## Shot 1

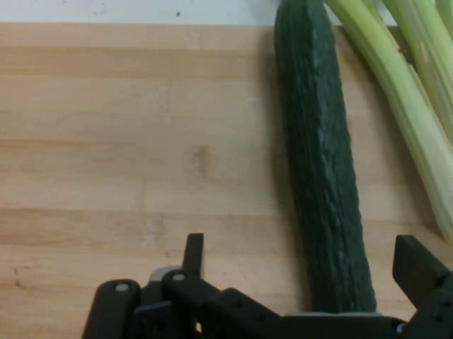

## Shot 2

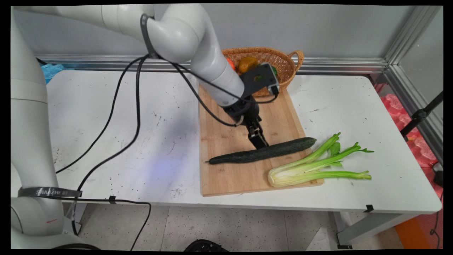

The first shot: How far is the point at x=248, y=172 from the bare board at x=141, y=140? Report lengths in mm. 76
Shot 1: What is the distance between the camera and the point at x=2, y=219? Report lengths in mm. 281
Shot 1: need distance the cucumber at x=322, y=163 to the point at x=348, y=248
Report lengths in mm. 50
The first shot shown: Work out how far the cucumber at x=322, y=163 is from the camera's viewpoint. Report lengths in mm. 247
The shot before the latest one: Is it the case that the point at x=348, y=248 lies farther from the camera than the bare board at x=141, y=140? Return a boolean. false
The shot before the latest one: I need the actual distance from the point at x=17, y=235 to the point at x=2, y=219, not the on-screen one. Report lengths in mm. 15
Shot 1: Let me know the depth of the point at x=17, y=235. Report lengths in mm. 278
